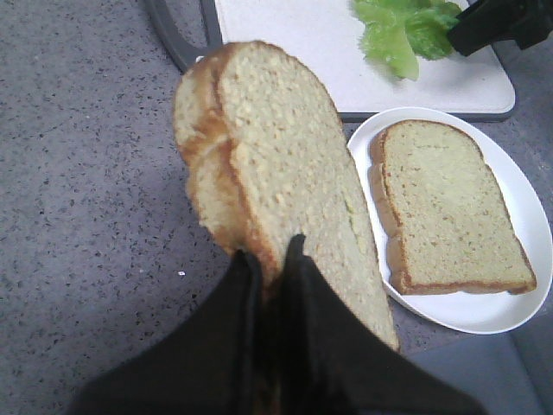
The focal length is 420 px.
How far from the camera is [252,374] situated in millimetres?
89

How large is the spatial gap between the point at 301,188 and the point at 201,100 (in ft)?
0.140

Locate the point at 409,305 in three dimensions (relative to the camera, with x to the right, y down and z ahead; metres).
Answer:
(0.086, 0.076, 0.278)

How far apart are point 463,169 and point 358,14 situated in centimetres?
18.5

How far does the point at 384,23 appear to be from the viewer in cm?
40.4

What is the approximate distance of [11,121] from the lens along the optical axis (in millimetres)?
268

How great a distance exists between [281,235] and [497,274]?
0.813 feet

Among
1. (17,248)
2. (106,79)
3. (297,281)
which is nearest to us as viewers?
(297,281)

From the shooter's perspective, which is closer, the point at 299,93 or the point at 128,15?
the point at 299,93

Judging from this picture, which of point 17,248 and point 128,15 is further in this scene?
point 128,15

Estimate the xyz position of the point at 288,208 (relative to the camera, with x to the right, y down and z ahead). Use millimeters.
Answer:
(3, 6, 127)

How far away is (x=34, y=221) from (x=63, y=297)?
0.158 feet

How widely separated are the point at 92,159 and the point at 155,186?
0.043m

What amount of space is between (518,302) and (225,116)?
0.970 feet

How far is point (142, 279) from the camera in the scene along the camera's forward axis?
24.9cm

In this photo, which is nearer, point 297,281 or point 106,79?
point 297,281

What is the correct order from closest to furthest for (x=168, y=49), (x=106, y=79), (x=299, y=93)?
(x=299, y=93) → (x=106, y=79) → (x=168, y=49)

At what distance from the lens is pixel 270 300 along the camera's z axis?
11.2cm

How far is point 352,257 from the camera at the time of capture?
159 mm

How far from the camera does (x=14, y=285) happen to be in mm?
228

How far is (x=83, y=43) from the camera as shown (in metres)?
0.311

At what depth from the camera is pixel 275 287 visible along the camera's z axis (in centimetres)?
11.3

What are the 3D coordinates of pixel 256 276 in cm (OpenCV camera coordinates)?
(-0.5, 2.2, 10.4)
